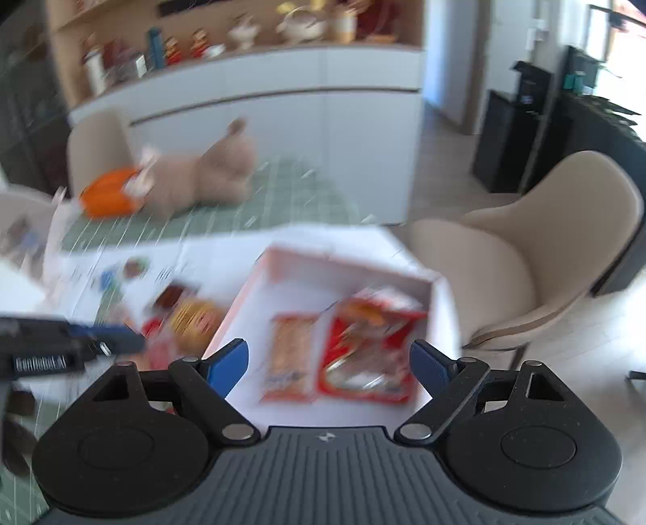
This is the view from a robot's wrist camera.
How far into the scene is the spot at pixel (283, 218), counting from the camera? 48.3 cm
Checking: how far is the spot at pixel (202, 177) from my camera right now? 47.6 cm
Along the viewing direction, how far away is the spot at pixel (410, 181)? 143.8 cm
